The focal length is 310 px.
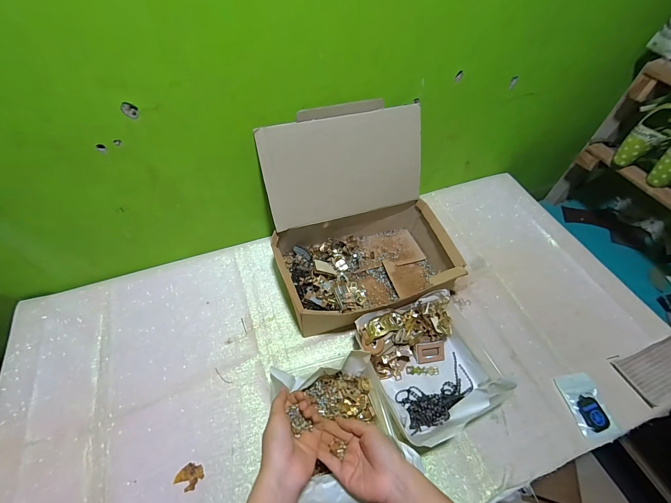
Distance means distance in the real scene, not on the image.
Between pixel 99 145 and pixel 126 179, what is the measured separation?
6.2 centimetres

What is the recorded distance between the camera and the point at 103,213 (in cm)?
53.2

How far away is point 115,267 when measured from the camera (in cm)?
65.0

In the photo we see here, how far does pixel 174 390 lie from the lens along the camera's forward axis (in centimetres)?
53.0

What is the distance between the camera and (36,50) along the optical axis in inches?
13.94

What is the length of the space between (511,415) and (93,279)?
851mm

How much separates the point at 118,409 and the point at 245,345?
0.220 meters

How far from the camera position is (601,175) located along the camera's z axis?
995 millimetres

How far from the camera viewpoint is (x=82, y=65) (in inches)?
14.92

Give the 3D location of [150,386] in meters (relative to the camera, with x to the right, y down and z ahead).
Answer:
(-0.320, 0.234, 0.530)

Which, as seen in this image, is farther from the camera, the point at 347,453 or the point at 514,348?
the point at 514,348

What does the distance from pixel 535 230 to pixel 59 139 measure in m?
0.929

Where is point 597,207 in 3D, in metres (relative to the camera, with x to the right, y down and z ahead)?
(0.903, -0.153, 1.058)

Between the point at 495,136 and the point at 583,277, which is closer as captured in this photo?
the point at 583,277

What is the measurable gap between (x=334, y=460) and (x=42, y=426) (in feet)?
1.553

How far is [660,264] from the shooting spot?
87.2 centimetres

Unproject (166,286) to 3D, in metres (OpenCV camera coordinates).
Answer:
(-0.355, 0.073, 0.642)

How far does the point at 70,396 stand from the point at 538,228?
101.0cm

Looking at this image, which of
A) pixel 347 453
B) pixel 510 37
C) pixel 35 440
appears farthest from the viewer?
pixel 510 37

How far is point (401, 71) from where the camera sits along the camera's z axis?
527 millimetres

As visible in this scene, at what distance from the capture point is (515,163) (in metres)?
0.890

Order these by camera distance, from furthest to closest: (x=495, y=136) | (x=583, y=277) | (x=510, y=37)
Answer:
1. (x=495, y=136)
2. (x=583, y=277)
3. (x=510, y=37)

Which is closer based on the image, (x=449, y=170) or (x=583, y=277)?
(x=583, y=277)
